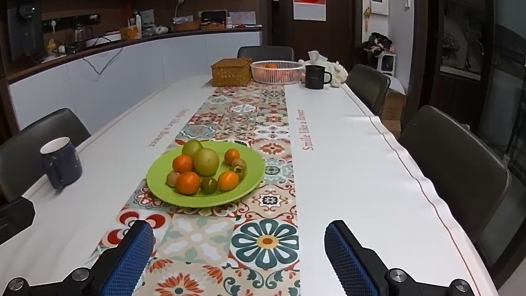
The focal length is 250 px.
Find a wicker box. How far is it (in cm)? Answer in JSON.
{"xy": [229, 72], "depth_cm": 106.0}
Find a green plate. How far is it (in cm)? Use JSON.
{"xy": [161, 168], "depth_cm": 47.9}
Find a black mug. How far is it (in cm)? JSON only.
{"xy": [61, 160], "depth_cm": 42.9}
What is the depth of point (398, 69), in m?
1.82
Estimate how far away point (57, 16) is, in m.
1.25
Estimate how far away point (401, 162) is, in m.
0.48
